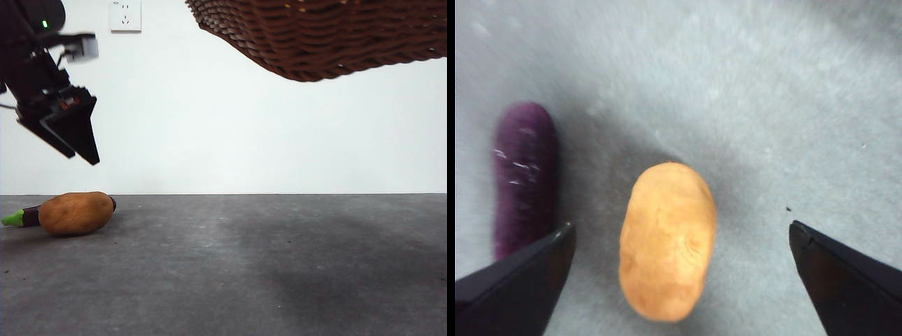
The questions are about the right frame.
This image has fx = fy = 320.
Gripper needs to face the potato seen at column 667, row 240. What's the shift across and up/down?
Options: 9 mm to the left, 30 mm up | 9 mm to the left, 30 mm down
9 mm to the left, 30 mm down
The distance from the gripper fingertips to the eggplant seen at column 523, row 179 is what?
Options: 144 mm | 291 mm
144 mm
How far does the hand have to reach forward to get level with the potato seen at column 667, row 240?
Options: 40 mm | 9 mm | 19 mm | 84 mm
40 mm
